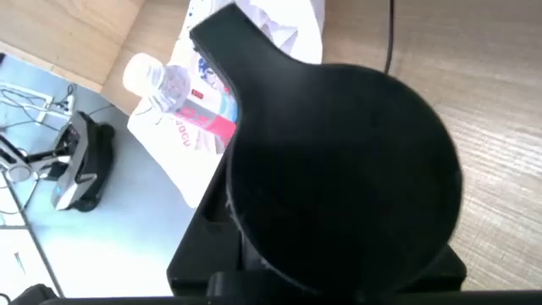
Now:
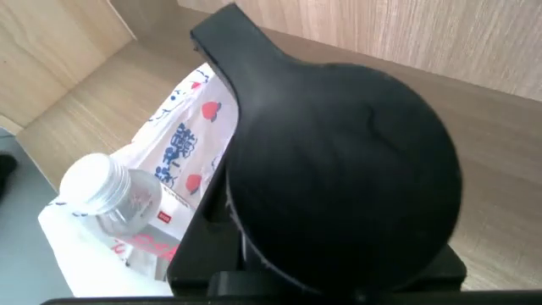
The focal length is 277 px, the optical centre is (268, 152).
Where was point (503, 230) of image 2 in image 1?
[514, 42]
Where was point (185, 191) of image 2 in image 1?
[224, 93]
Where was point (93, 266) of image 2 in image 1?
[171, 151]
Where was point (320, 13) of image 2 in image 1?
out of view
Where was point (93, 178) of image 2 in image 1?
[140, 68]
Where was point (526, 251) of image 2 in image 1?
[536, 55]
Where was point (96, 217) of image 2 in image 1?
[154, 99]
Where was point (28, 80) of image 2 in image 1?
[91, 45]
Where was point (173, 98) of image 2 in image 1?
[191, 14]
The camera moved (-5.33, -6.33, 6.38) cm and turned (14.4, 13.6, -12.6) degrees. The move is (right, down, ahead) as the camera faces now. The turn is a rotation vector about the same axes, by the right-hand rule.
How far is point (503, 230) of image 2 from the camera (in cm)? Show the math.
Same point in image 1: (514, 42)
Lens distortion: small
With the camera's turn undone = (514, 42) rotated by (-14.4, -13.6, 12.6) degrees = (416, 165)
Disparity in x = 416 − 503 = -87 px
Pixels from centre = 416 − 268 = 148 px
Depth = (focal length × move right − pixels from centre × move ahead) / disparity = (277 × (-5.33) − 148 × 6.38) / (-87) = (-1476.41 − 944.24) / (-87) = -2420.65 / (-87) = 27.8 cm
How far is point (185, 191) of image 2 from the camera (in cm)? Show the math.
Same point in image 1: (224, 93)
Lens distortion: small
With the camera's turn undone = (224, 93) rotated by (-14.4, -13.6, 12.6) degrees = (162, 146)
Disparity in y = 146 − 191 = -45 px
Pixels from centre = 146 − 152 = -6 px
Depth = (focal length × move down − pixels from centre × move ahead) / disparity = (277 × (-6.33) − (-6) × 6.38) / (-45) = (-1753.41 − (-38.28)) / (-45) = -1715.13 / (-45) = 38.1 cm
